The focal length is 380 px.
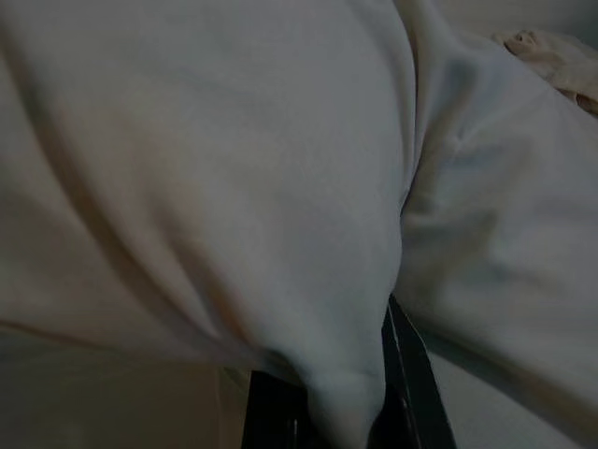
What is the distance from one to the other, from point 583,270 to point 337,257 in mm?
77

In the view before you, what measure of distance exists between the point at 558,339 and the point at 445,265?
31 millimetres

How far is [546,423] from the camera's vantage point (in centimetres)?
8.7

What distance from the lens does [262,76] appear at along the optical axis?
0.225ft

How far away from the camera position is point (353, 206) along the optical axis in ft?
0.217

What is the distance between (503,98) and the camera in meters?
0.113

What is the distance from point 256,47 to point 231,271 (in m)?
0.042

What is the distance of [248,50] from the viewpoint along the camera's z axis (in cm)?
6.9

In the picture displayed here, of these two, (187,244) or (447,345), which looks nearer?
(187,244)

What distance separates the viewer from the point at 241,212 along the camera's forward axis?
0.060 meters

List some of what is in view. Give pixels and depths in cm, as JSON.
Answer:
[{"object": "white cloth", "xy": [279, 186], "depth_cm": 6.3}]

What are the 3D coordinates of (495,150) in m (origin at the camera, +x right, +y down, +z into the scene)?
(0.055, -0.021, 0.108)

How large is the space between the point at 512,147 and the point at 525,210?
19mm

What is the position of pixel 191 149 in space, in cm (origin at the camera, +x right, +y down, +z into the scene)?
(-1.8, -1.2, 6.1)

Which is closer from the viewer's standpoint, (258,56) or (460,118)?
(258,56)

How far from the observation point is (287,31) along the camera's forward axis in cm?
7.3

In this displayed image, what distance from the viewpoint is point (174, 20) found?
67 millimetres

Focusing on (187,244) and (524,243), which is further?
(524,243)
